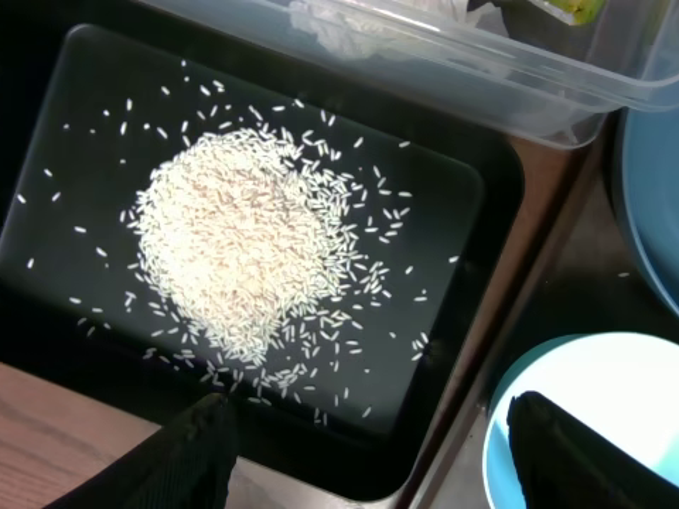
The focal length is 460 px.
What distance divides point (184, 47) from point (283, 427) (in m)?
0.21

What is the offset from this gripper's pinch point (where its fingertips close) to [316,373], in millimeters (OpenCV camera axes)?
(-18, 33, 164)

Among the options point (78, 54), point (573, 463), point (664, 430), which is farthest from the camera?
point (78, 54)

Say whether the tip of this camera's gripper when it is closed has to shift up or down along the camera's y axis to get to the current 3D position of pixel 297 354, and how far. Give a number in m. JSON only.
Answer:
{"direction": "down", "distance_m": 0.022}

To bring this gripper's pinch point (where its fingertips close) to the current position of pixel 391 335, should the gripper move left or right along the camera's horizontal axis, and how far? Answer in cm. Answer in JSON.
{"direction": "right", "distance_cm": 2.4}

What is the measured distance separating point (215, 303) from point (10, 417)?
14.4 cm

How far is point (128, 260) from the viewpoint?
268 millimetres

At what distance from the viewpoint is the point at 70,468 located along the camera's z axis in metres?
0.28

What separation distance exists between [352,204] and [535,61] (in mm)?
127

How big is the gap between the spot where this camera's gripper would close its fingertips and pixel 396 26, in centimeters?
12.1

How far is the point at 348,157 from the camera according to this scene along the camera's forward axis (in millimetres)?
250

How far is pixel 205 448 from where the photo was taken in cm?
8.8

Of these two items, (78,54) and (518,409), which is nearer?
(518,409)

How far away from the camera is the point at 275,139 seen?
254mm

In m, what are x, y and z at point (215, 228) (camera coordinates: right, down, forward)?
(-0.066, -0.014, 0.250)

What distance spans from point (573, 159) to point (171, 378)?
0.835 feet

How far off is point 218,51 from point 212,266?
0.373 ft

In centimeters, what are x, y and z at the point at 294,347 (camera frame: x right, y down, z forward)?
(-2.5, 5.2, 25.9)

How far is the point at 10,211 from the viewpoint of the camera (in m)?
0.27

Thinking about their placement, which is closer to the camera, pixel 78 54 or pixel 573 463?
pixel 573 463

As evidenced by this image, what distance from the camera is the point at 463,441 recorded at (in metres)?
0.25

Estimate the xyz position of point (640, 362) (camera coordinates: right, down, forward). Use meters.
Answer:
(0.153, 0.055, 0.224)

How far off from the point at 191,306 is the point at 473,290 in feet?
0.51

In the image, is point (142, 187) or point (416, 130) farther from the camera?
point (142, 187)

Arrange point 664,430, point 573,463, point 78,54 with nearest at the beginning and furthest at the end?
point 573,463, point 664,430, point 78,54

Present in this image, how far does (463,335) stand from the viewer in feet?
0.79

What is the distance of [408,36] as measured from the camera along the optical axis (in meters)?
0.15
